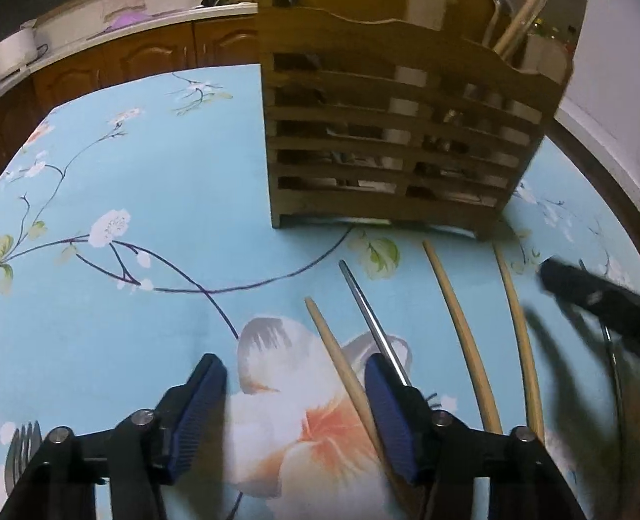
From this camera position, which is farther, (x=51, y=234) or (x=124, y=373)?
(x=51, y=234)

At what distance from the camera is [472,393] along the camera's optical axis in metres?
0.119

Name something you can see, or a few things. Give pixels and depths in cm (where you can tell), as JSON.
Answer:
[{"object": "fork", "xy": [21, 445]}, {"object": "desk", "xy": [158, 215], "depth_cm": 16.5}, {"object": "wooden chopstick", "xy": [341, 358], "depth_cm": 12.5}, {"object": "metal chopstick", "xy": [375, 326], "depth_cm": 13.6}, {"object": "wooden rack", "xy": [400, 156], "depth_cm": 13.7}]

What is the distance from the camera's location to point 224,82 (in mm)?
312

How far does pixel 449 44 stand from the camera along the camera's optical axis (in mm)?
91

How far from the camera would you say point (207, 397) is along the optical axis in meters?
0.095

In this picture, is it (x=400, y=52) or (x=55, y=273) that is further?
(x=55, y=273)

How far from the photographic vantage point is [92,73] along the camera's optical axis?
74.4cm

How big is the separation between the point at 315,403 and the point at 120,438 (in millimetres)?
75

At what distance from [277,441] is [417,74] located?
0.155 meters

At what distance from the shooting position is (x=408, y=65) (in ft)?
0.330

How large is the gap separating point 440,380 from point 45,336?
199mm

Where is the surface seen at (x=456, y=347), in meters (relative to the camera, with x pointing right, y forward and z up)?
(0.067, 0.133, -0.041)

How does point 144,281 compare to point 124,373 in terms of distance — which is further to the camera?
point 144,281

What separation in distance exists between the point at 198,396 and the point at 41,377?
9.7 centimetres

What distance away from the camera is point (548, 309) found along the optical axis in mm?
153

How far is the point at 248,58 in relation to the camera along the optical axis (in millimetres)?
920

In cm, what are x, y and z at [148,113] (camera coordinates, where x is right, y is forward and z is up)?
(-17.4, 25.6, 15.8)
